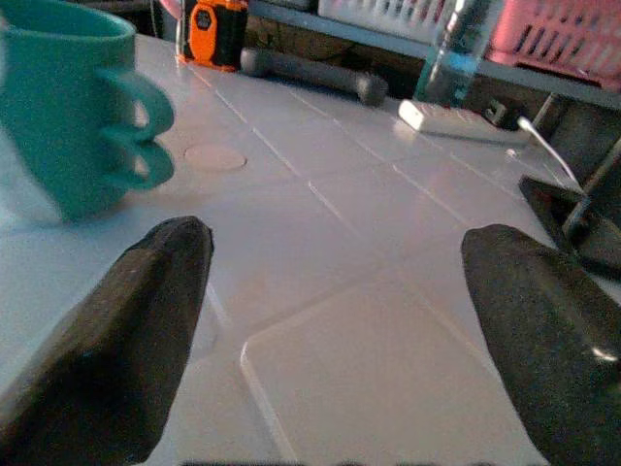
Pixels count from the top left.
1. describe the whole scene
Two dark gripper fingers frame a light tiled surface, with a green mug close by on the left. Further back are an orange and black object, a dark dumbbell-shaped item, a white power strip and a clear bottle. Behind them, white and pink plastic baskets sit on a shelf.
2. Next: the point at (439, 187) or the point at (444, 403), which is closer to the camera?
the point at (444, 403)
3. Find the depth of the mug at pixel (68, 108).
around 160 millimeters
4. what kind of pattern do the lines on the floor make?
a grid of tiles
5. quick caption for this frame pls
A gripper's two dark fingers reach out over a pale tiled surface, with a green mug on the left and assorted items in the background.
